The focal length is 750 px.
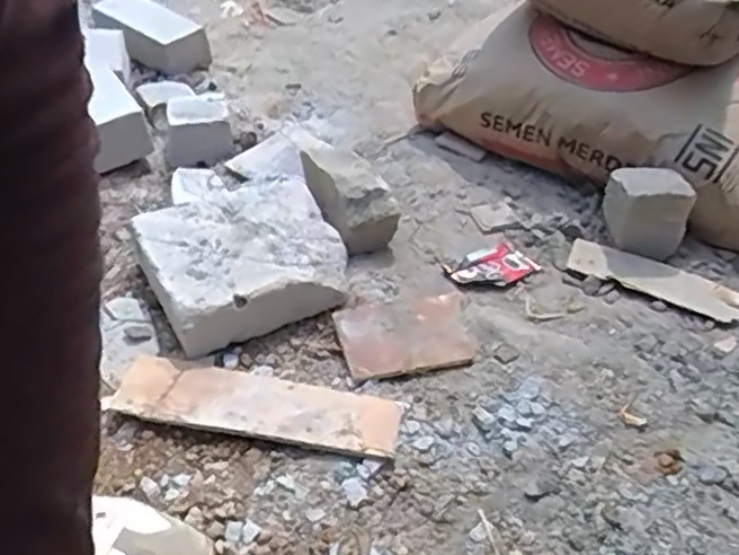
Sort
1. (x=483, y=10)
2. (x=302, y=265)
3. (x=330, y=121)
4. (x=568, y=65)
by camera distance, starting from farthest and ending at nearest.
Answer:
(x=483, y=10)
(x=330, y=121)
(x=568, y=65)
(x=302, y=265)

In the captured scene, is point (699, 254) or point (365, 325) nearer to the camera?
point (365, 325)

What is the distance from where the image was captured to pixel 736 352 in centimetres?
86.2

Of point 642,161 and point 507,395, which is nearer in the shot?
point 507,395

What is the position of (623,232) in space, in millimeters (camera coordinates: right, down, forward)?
(339, -59, 1006)

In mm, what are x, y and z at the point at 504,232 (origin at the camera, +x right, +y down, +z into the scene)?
(182, -60, 1016)

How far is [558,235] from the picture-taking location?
3.329 ft

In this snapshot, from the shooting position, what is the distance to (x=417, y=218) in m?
1.054

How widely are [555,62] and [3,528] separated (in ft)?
3.198

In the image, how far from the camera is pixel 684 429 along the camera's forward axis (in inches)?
30.15

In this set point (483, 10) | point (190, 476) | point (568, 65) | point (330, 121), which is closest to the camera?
point (190, 476)

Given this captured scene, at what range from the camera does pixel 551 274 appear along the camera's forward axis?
0.961m

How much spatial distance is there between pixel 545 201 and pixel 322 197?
33.4 centimetres

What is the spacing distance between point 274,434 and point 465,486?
0.633ft

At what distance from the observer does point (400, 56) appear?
146.2cm

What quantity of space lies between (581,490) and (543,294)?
0.923 ft

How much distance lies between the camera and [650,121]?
3.278 feet

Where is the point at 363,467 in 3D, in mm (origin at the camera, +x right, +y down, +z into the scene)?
(-6, 184, 723)

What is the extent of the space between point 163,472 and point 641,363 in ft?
1.723

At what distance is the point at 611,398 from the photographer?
793 millimetres

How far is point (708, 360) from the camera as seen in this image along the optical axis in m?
0.852

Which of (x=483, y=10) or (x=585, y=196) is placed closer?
(x=585, y=196)

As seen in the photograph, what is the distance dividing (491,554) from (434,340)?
0.254 meters
